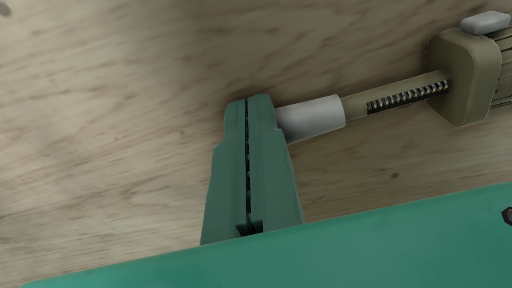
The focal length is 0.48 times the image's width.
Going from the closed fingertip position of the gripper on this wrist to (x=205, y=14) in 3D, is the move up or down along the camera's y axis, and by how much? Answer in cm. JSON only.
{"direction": "up", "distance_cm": 2.7}

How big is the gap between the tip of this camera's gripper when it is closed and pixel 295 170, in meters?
0.053

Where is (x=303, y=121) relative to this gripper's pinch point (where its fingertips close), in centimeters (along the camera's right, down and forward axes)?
(2.3, 1.6, -3.5)

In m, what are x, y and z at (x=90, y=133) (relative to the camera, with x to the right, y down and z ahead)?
(-0.090, -0.006, 0.137)

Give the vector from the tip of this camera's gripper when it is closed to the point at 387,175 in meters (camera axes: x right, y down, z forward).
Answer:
(0.089, 0.047, 0.023)

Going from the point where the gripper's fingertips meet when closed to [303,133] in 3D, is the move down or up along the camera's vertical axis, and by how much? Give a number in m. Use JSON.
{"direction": "down", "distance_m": 0.021}

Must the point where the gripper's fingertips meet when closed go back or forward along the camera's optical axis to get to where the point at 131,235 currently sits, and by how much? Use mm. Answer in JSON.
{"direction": "forward", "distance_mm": 56}

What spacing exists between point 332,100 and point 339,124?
11mm

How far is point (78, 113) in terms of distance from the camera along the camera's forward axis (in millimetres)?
129

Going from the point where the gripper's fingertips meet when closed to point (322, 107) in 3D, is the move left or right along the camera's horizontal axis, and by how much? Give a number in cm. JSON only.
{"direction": "right", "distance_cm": 3.1}

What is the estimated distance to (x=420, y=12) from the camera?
0.105m

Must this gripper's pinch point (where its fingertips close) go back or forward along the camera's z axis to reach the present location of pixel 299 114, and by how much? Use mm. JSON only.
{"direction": "back", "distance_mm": 35}

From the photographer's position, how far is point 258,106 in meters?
0.111

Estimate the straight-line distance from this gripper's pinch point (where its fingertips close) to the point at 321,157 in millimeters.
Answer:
55

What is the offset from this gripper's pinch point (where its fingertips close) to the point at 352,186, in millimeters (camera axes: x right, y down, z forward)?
(68, 55, 29)

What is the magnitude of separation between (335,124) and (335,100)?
0.034 feet

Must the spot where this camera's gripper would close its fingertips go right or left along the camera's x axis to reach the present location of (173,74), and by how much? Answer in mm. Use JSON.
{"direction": "left", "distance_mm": 36}

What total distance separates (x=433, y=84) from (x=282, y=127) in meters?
0.065

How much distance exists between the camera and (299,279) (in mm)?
41

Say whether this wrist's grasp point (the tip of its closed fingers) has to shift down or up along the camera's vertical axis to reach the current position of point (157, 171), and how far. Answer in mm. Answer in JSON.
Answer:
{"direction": "down", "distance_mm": 43}
